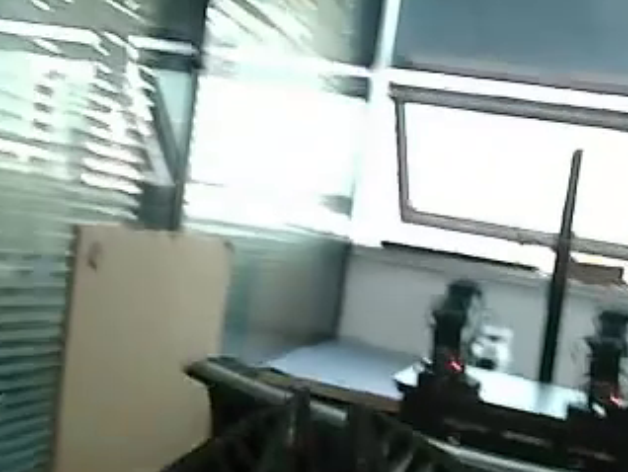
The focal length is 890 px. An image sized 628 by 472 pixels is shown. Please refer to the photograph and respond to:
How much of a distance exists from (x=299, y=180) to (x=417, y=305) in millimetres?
562

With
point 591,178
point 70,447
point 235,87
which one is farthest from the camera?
point 591,178

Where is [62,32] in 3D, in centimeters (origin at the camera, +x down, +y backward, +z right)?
(-25.0, -112.6, -31.0)

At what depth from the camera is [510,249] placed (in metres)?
2.115

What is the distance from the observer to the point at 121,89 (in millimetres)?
1239

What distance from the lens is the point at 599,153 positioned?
2.058 m

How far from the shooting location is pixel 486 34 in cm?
210.1

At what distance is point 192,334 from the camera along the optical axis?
131.5 centimetres

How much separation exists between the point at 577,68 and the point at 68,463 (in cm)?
145.8

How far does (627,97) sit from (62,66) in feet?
4.459

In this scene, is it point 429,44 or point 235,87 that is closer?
point 235,87

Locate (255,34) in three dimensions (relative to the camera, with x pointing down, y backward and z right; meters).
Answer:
(-0.343, -1.546, -0.099)

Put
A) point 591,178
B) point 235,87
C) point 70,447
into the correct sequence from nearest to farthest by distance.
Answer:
point 70,447, point 235,87, point 591,178

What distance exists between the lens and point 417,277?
7.106ft

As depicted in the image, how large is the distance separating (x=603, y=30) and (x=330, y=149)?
2.269 ft

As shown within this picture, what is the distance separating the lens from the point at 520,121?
2.106 meters

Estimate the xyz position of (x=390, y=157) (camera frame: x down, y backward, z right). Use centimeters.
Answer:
(-19.3, -219.1, 18.6)

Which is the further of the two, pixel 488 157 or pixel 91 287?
pixel 488 157

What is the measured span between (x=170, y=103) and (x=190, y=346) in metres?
0.362

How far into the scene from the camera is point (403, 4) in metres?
2.160

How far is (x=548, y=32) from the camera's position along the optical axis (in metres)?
2.060

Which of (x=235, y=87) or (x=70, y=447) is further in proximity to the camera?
(x=235, y=87)

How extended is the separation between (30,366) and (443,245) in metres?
1.219
